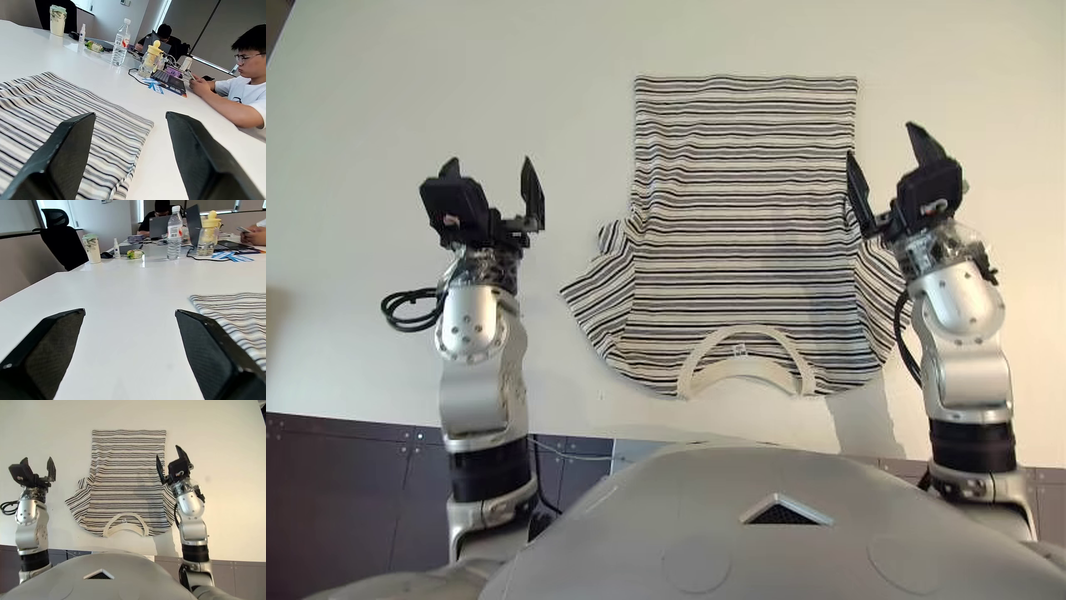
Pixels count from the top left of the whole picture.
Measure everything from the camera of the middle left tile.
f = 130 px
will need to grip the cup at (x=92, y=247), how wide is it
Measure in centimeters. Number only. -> 7.9
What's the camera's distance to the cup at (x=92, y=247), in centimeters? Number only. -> 72.4
